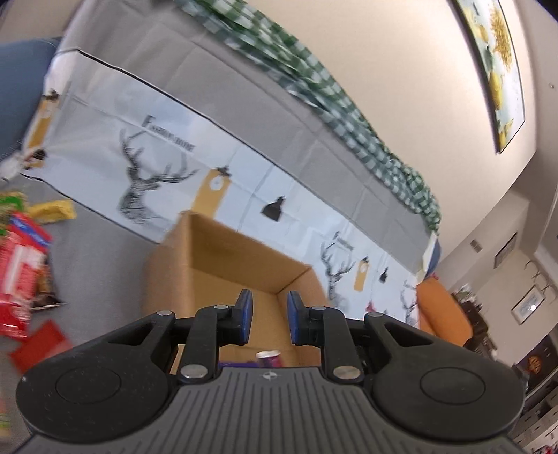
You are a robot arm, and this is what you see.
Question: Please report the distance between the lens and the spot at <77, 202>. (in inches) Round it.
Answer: Estimated at 14 inches.

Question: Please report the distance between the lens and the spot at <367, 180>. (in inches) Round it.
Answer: Estimated at 32 inches.

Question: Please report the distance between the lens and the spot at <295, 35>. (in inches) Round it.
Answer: Estimated at 23 inches.

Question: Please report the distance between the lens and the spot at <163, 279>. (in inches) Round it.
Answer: Estimated at 12 inches.

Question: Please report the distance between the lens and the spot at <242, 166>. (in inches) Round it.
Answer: Estimated at 23 inches.

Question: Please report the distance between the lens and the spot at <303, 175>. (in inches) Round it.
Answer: Estimated at 27 inches.

